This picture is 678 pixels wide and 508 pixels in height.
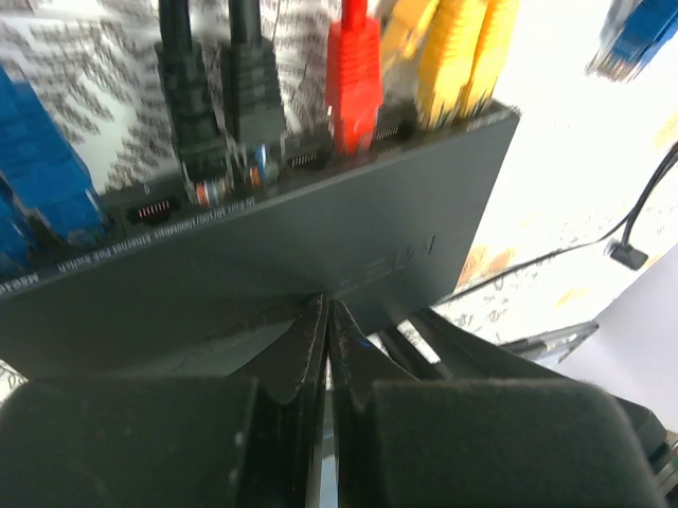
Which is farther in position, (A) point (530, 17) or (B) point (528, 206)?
(B) point (528, 206)

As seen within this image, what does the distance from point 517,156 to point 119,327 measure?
7.23 inches

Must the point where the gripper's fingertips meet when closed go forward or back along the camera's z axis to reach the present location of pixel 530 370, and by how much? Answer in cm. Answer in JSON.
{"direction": "forward", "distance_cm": 2.1}

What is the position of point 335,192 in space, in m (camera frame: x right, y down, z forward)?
(0.001, -0.019, 0.120)

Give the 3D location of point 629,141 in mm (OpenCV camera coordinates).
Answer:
(184, -72, 252)

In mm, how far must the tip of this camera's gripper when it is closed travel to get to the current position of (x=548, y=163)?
152

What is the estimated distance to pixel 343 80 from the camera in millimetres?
104

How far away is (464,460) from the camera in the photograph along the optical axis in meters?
0.029

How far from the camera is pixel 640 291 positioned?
62.2 centimetres

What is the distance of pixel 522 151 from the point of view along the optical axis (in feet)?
0.650

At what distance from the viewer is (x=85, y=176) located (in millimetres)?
90

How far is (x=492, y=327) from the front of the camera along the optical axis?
1.234 ft

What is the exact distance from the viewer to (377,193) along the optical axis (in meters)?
0.129

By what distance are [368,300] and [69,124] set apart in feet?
0.384

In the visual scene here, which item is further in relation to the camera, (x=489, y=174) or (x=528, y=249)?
(x=528, y=249)

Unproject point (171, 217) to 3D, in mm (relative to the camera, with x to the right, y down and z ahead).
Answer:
(-41, -10, 106)

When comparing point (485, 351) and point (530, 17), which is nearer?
point (530, 17)

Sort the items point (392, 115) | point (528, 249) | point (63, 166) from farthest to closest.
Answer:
point (528, 249) → point (392, 115) → point (63, 166)

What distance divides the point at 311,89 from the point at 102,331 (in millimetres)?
89

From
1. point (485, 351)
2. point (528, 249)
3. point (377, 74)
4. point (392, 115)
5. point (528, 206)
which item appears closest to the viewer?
point (377, 74)

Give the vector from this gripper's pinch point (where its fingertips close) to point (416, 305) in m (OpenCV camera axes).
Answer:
(0.042, 0.004, 0.046)

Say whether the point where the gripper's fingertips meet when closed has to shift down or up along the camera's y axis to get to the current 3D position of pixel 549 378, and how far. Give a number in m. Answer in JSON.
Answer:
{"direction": "down", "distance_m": 0.031}

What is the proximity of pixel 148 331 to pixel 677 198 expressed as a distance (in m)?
0.482

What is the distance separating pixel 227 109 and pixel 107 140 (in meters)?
0.030

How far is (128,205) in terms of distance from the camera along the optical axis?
0.106 meters

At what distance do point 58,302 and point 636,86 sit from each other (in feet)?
0.876

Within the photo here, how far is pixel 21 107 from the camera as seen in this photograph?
0.079 metres
